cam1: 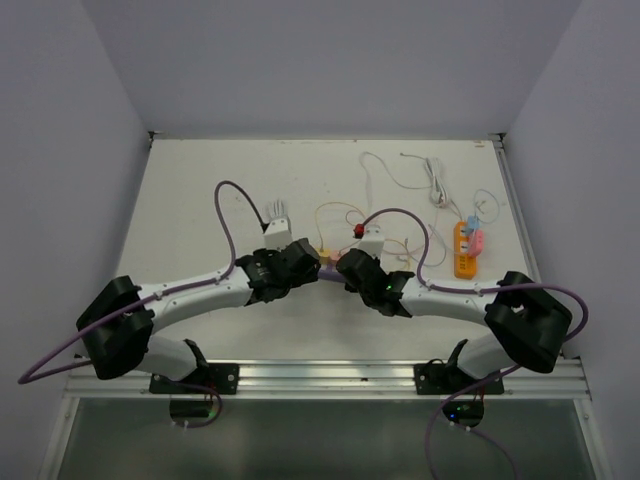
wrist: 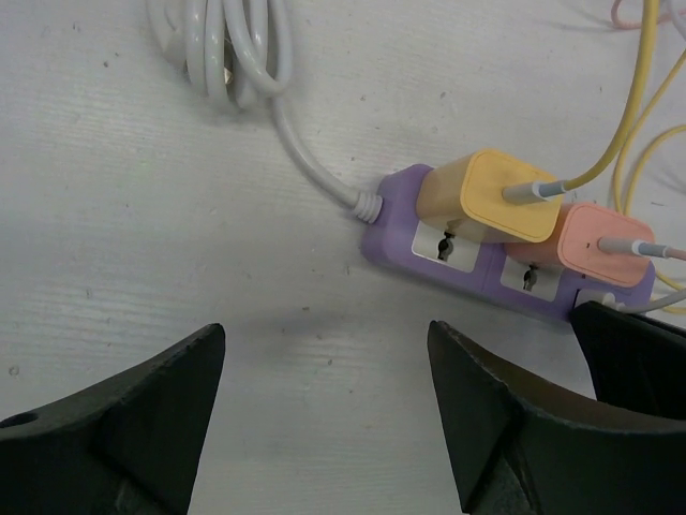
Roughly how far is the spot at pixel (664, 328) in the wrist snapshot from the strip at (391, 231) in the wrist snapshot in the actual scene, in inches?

4.9 inches

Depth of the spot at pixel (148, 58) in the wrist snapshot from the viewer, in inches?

7.4 inches

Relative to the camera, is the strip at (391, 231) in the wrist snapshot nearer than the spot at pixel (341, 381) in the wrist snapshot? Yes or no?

yes

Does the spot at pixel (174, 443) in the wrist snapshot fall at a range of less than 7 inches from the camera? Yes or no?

yes

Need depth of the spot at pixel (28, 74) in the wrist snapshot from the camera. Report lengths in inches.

7.0 inches

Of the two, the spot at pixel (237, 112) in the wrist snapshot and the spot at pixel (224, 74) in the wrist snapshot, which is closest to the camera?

the spot at pixel (224, 74) in the wrist snapshot

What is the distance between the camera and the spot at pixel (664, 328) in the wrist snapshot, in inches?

7.0 inches

